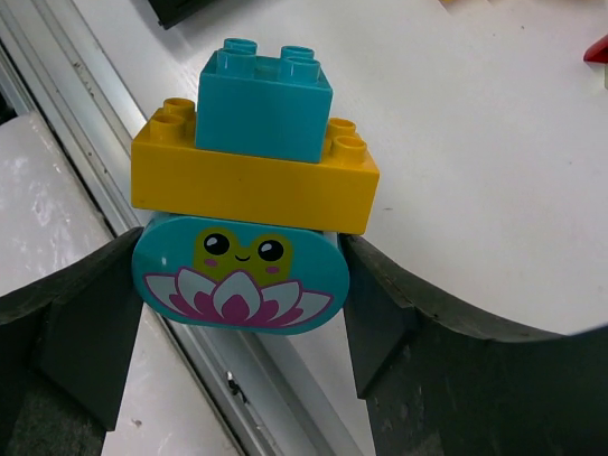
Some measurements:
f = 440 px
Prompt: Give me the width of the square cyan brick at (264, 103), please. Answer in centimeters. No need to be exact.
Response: 3 cm

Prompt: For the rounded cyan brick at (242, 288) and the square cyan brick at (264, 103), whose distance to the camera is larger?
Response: The rounded cyan brick

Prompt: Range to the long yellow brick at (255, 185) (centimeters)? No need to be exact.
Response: 11 cm

